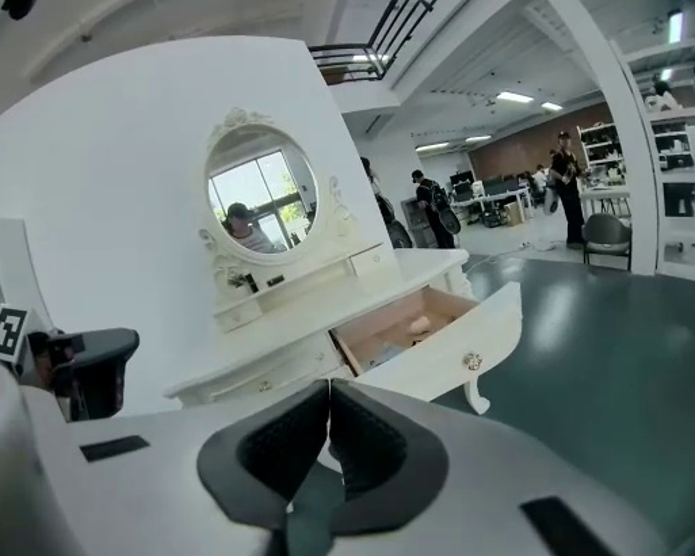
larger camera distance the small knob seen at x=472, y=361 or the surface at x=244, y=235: The surface at x=244, y=235.
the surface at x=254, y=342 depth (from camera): 517 mm.
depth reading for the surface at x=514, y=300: 356 mm.
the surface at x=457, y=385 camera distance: 335 mm.
